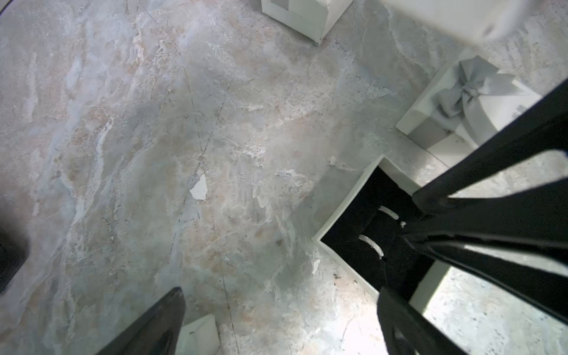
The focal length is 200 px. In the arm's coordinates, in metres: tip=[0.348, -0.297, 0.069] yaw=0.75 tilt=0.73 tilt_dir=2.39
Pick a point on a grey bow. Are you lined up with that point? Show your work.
Grey bow: at (480, 79)
Going straight down, the gripper lands at: (285, 272)
Gap right in the picture: about 0.154 m
Gap up in the picture: about 0.136 m
Picture right, in the arm's axes = (cos(yaw), sin(yaw)) = (cos(0.75), sin(0.75)) = (0.732, 0.682)
Picture up, in the arm's axes = (-sin(yaw), cos(yaw)) = (-0.682, 0.732)
Move = gap right * picture right + gap up * picture up = 0.154 * (0.732, 0.682) + 0.136 * (-0.682, 0.732) = (0.020, 0.205) m
New position = tip + move = (0.348, -0.297) + (0.020, 0.205) = (0.368, -0.092) m
Length of the move = sqrt(0.020^2 + 0.205^2) = 0.206 m
Lined up (within 0.02 m)? 0.206 >= 0.02, so no
